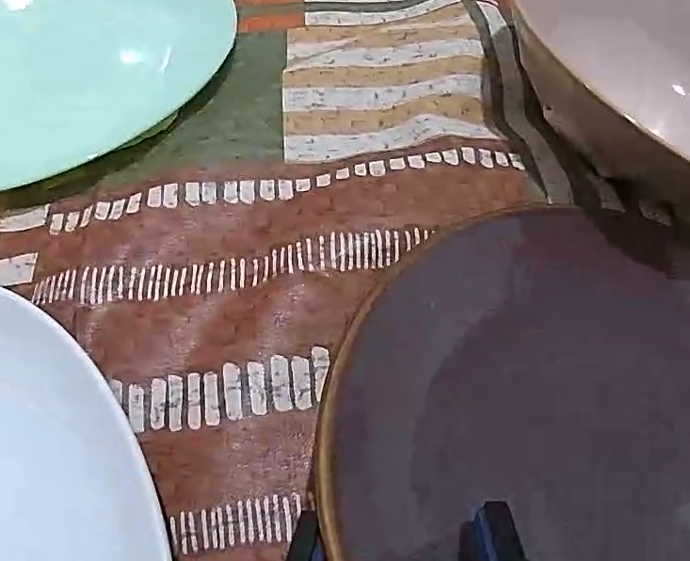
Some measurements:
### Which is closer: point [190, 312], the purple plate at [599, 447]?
the purple plate at [599, 447]

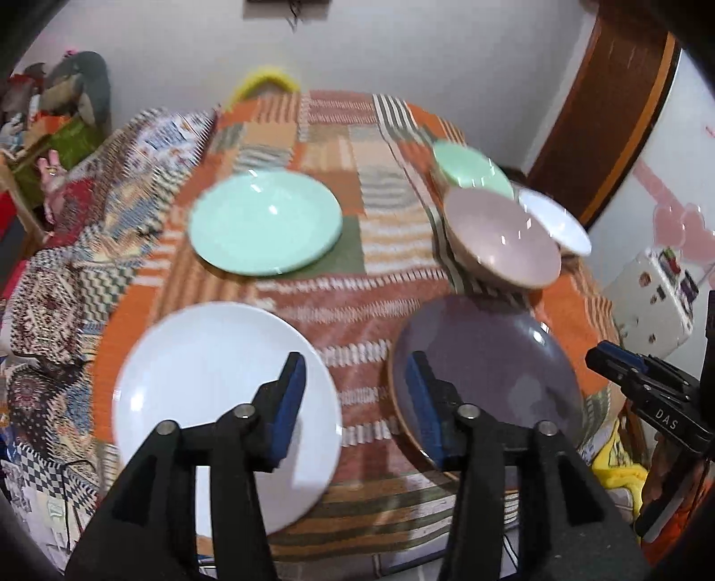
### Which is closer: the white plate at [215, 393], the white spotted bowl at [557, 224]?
the white plate

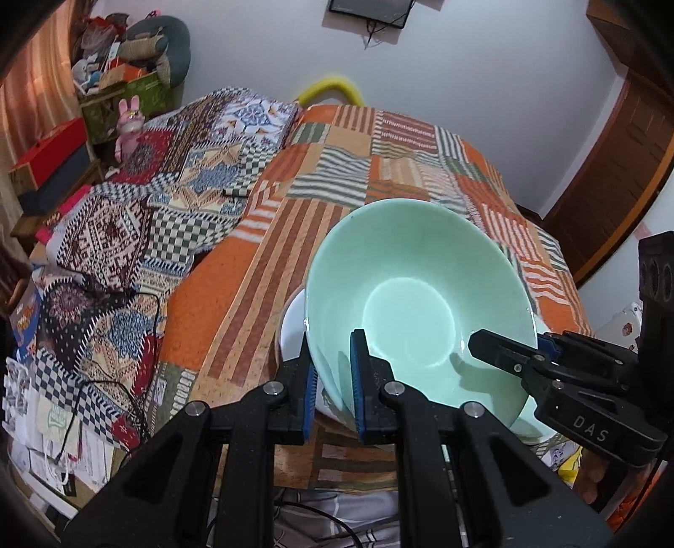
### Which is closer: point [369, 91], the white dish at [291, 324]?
the white dish at [291, 324]

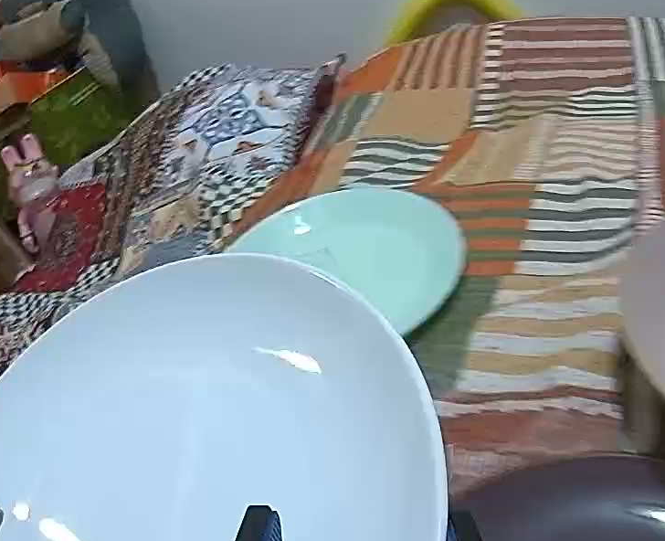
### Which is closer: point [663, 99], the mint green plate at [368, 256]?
the mint green plate at [368, 256]

